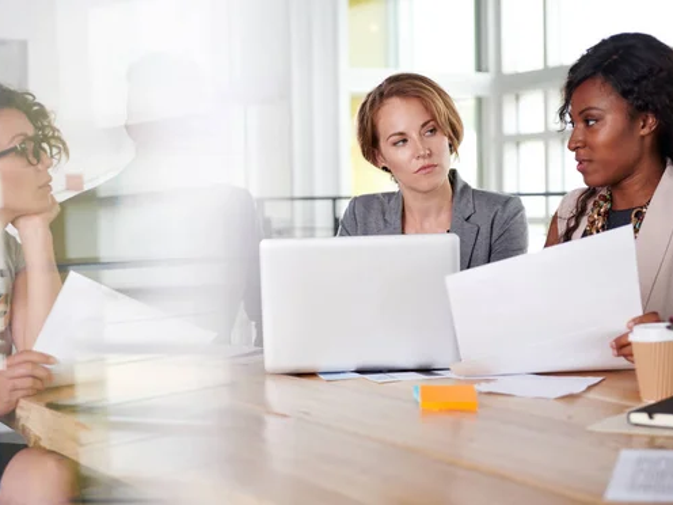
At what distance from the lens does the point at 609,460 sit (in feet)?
3.05

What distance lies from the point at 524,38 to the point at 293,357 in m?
5.79

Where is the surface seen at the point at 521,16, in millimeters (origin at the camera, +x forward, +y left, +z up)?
(6805, -1420, 1805)

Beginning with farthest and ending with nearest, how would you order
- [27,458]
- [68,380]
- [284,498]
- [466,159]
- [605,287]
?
[466,159] > [27,458] > [68,380] > [605,287] > [284,498]

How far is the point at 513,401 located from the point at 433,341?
26 centimetres

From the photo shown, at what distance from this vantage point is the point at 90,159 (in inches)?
93.7

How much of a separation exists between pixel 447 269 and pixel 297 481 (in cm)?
61

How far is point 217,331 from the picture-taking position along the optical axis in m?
2.98

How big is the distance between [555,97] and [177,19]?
4087mm

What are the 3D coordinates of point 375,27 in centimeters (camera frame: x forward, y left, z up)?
(636, -28, 161)

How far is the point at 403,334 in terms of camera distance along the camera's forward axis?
148cm

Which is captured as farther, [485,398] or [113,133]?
[113,133]

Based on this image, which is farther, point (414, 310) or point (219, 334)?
point (219, 334)

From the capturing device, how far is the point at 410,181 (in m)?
2.15

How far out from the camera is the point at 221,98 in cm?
399

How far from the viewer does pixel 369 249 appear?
1.46m

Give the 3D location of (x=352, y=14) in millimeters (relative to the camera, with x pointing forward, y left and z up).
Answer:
(6221, -109, 1674)

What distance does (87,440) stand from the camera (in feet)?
4.23

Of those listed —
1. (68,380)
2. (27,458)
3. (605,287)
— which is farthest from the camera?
(27,458)

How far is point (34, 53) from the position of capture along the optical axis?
7.44ft

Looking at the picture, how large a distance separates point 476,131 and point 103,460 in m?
6.06

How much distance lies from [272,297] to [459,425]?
452 millimetres
